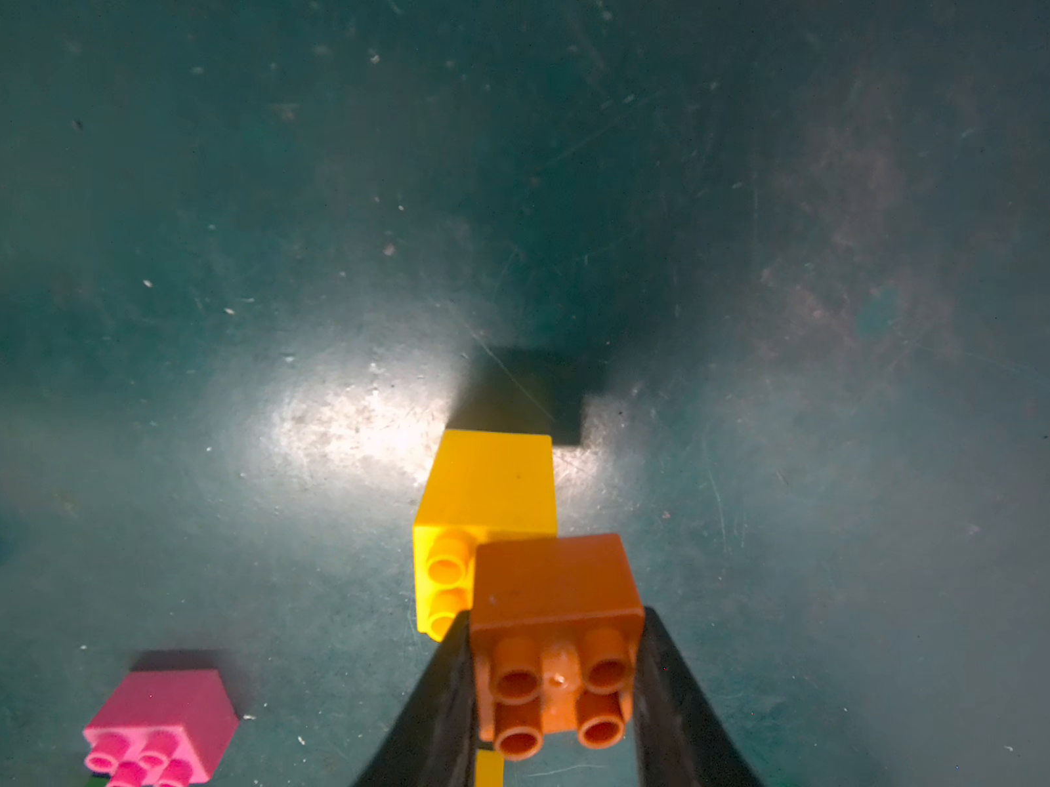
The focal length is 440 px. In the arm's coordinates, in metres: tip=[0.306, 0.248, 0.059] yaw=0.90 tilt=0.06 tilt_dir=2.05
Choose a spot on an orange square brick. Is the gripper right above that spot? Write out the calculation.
Orange square brick: at (558, 608)
Going straight down, the gripper lands at: (543, 639)
Error right in the image: about 0.002 m
Error up in the image: about 0.023 m
Image right, in the arm's axes = (cos(yaw), sin(yaw)) = (cos(0.90), sin(0.90)) = (0.622, 0.783)
Image up, in the arm's axes = (-sin(yaw), cos(yaw)) = (-0.783, 0.622)
Move = error right * image right + error up * image up = 0.002 * (0.622, 0.783) + 0.023 * (-0.783, 0.622) = (-0.017, 0.016) m
Target = tip + move = (0.306, 0.248) + (-0.017, 0.016) = (0.289, 0.264) m
Distance to move = sqrt((-0.017)^2 + 0.016^2) = 0.023 m
Lined up (within 0.02 m)? 0.023 >= 0.02, so no
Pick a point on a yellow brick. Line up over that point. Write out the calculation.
Yellow brick: at (488, 498)
Going straight down, the gripper lands at: (543, 639)
Error right in the image: about -0.013 m
Error up in the image: about 0.021 m
Image right, in the arm's axes = (cos(yaw), sin(yaw)) = (cos(0.90), sin(0.90)) = (0.622, 0.783)
Image up, in the arm's axes = (-sin(yaw), cos(yaw)) = (-0.783, 0.622)
Move = error right * image right + error up * image up = -0.013 * (0.622, 0.783) + 0.021 * (-0.783, 0.622) = (-0.025, 0.003) m
Target = tip + move = (0.306, 0.248) + (-0.025, 0.003) = (0.281, 0.251) m
Distance to move = sqrt((-0.025)^2 + 0.003^2) = 0.025 m
Already lined up (within 0.02 m)? 0.025 >= 0.02, so no
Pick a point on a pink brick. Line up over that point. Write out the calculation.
Pink brick: at (160, 730)
Going straight down, the gripper lands at: (543, 639)
Error right in the image: about -0.130 m
Error up in the image: about -0.075 m
Image right, in the arm's axes = (cos(yaw), sin(yaw)) = (cos(0.90), sin(0.90)) = (0.622, 0.783)
Image up, in the arm's axes = (-sin(yaw), cos(yaw)) = (-0.783, 0.622)
Move = error right * image right + error up * image up = -0.130 * (0.622, 0.783) + (-0.075) * (-0.783, 0.622) = (-0.022, -0.148) m
Target = tip + move = (0.306, 0.248) + (-0.022, -0.148) = (0.284, 0.100) m
Distance to move = sqrt((-0.022)^2 + (-0.148)^2) = 0.150 m
Already lined up (within 0.02 m)? 0.150 >= 0.02, so no
